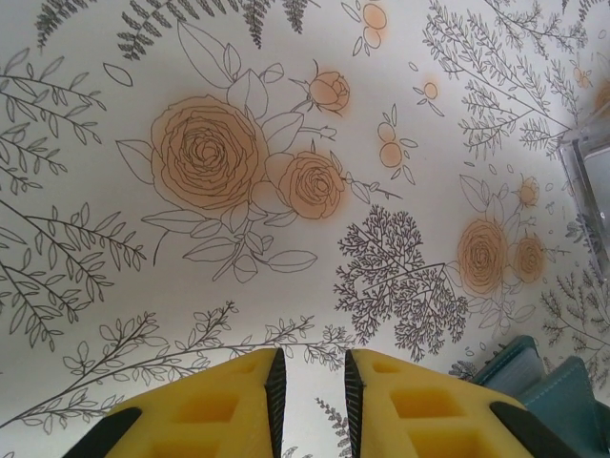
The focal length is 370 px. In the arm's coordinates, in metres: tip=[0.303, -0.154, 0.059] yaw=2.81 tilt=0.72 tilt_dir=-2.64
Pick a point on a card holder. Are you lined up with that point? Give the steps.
Card holder: pixel (543, 383)
Spot straight below the gripper: (251, 332)
Offset right in the image ≈ 0.133 m
Offset up in the image ≈ -0.035 m
Image right, in the arm's axes = (cos(yaw), sin(yaw)) = (cos(2.81), sin(2.81)) = (-0.946, 0.326)
Image up, in the arm's axes = (-sin(yaw), cos(yaw)) = (-0.326, -0.946)
Move = offset right × image right + offset up × image up = 0.133 × (-0.946, 0.326) + (-0.035) × (-0.326, -0.946) = (-0.114, 0.076) m
Goal = tip + move = (0.303, -0.154) + (-0.114, 0.076) = (0.189, -0.078) m
Length of the move = √((-0.114)² + 0.076²) = 0.137 m
Lined up (within 0.02 m)? 0.137 ≥ 0.02, so no
